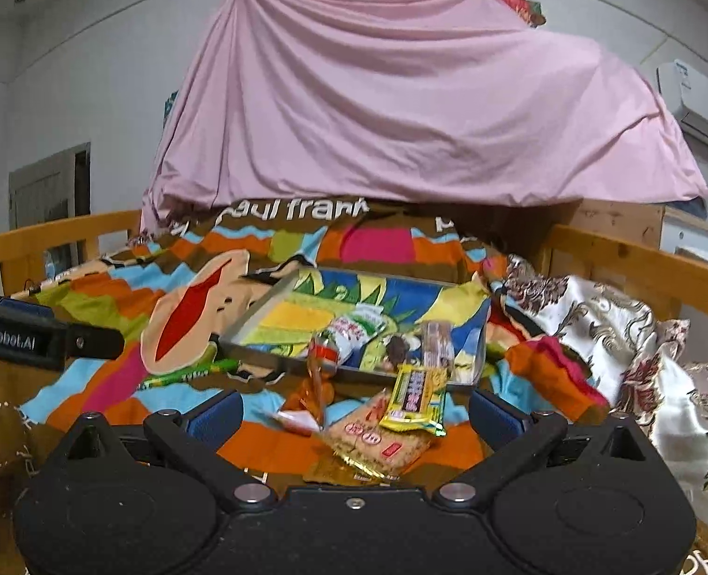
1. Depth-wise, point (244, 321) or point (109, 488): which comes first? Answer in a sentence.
Point (109, 488) is the nearer one.
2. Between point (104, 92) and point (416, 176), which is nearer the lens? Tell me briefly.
Point (416, 176).
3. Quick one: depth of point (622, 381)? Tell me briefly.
Roughly 25.6 centimeters.
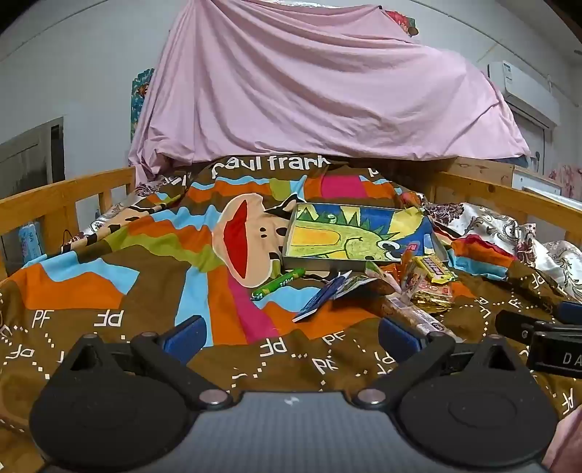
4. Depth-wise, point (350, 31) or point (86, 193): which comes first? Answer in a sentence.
Point (86, 193) is the nearer one.
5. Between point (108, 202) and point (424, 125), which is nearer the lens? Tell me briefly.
Point (108, 202).
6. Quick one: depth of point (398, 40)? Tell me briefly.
Roughly 91.3 centimeters.
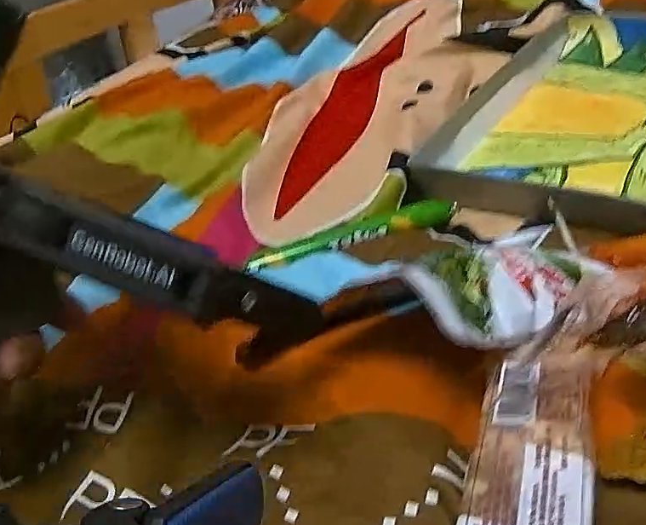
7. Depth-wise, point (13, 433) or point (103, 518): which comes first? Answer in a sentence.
Point (103, 518) is the nearer one.
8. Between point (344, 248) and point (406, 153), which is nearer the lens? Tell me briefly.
Point (344, 248).
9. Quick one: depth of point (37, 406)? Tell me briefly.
Roughly 29.3 centimeters.
